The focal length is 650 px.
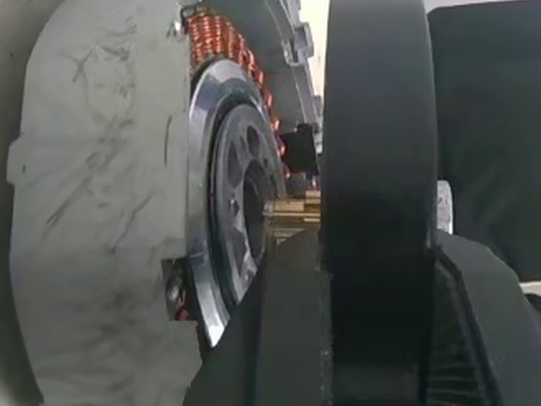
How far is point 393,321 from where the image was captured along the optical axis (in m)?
0.082

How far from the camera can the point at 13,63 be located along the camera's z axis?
0.101 metres

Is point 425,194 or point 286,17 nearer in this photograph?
point 425,194

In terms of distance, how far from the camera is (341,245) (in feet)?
0.260

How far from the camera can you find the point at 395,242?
0.260 ft

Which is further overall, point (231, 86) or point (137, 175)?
point (231, 86)

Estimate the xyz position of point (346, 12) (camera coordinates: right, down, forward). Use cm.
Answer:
(1.1, -2.7, 9.2)

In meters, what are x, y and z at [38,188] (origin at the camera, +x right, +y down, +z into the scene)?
(-0.031, -0.002, 0.088)

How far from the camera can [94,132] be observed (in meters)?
0.090

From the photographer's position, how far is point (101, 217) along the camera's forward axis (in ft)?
0.288

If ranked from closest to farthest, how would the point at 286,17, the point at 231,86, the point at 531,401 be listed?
1. the point at 531,401
2. the point at 231,86
3. the point at 286,17

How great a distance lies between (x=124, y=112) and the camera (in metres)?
0.089

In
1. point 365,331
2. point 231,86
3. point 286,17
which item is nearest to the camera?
point 365,331

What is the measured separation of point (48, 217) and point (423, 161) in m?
0.050

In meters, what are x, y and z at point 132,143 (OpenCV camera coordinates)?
(-0.019, -0.008, 0.088)

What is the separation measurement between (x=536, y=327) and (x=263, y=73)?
0.109m

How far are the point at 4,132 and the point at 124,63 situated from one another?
2.2cm

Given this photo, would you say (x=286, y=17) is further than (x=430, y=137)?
Yes

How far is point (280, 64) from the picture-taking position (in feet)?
0.559

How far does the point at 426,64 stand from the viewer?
8.7cm

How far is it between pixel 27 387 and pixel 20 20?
57 millimetres

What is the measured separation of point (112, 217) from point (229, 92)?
39 millimetres
